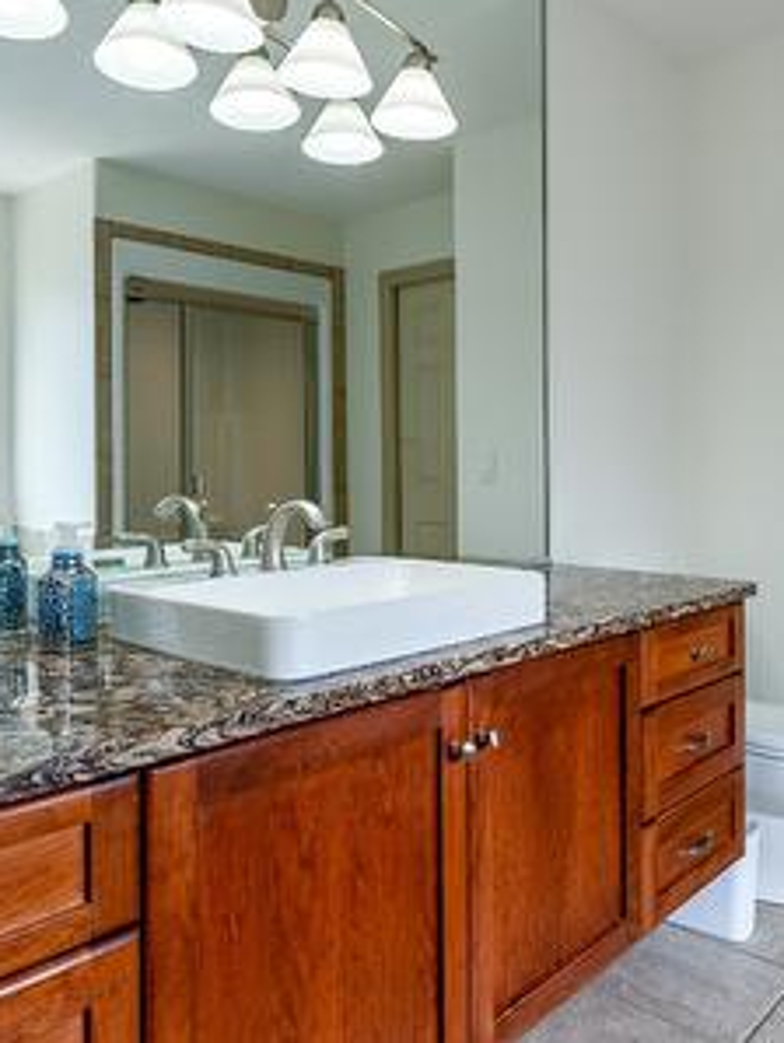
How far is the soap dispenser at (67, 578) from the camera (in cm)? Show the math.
Endpoints: (67, 523), (67, 648)
True span ≈ 18.7 cm
Span in the image = 648 − 523 = 125 px
Focal length ≈ 940 px
Distance from the camera = focal length × true span ÷ span in the image = 940 × 18.7 ÷ 125 = 140.6 cm
